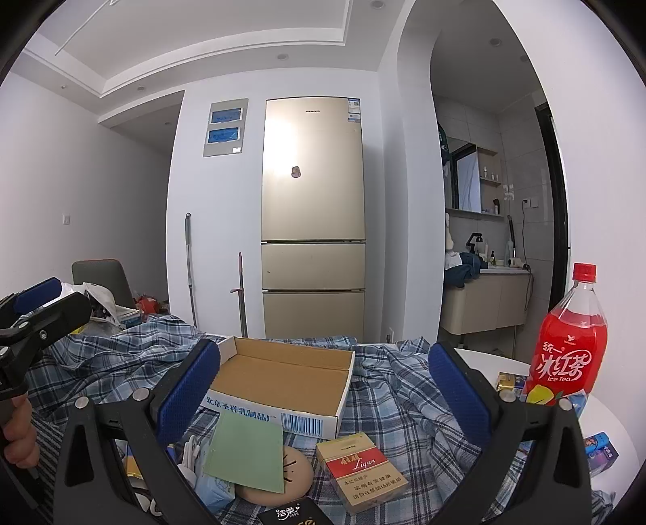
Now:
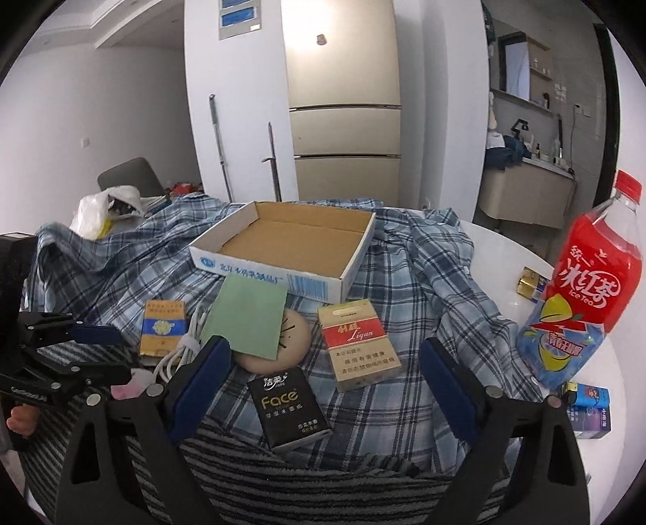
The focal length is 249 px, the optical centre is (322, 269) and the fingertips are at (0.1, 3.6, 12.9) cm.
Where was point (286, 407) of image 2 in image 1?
out of view
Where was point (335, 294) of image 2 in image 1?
[330, 430]
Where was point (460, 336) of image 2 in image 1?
[456, 447]
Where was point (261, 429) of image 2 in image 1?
out of view
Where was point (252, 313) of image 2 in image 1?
[252, 450]
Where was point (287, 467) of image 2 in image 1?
out of view
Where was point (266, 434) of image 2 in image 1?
out of view
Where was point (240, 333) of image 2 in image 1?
[244, 468]
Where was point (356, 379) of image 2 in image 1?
[368, 501]
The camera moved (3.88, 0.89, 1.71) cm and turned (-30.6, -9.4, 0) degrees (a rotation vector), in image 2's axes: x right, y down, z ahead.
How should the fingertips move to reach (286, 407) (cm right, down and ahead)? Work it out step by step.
Same point in image 1: out of view, so can't triangulate
Estimated depth: about 16.6 cm
Right of the camera: about -2.7 cm
Down from the camera: about 10.4 cm
From the fingertips = (right, down, depth) - fingertips = (-2.7, 10.4, 16.6) - (0.1, 3.6, 12.9) = (-2.8, 6.8, 3.7) cm
Between the fingers? no
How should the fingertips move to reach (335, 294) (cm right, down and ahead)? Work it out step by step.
Same point in image 1: (330, 430)
Lens distortion: large, but it has little effect on this depth
With the camera's turn undone = (330, 430) rotated by (30.6, 9.4, 0) degrees = (368, 280)
Parallax in x = 368 - 335 = 33 px
Pixels from centre = 368 - 322 = 46 px
Depth = (focal length * move right - pixels from centre * move ahead) / parallax = (249 * 3.88 - 46 * 1.71) / 33 = (966.12 - 78.66) / 33 = 887.46 / 33 = 26.9 cm
Right of the camera = (x - centre x) * depth / focal length = (335 - 322) * 26.9 / 249 = 1.4 cm
Down from the camera = (y - centre y) * depth / focal length = (294 - 269) * 26.9 / 249 = 2.7 cm
From the fingertips = (right, down, depth) - fingertips = (1.4, 2.7, 26.9) - (0.1, 3.6, 12.9) = (1.3, -0.9, 14.0) cm
Between the fingers? no
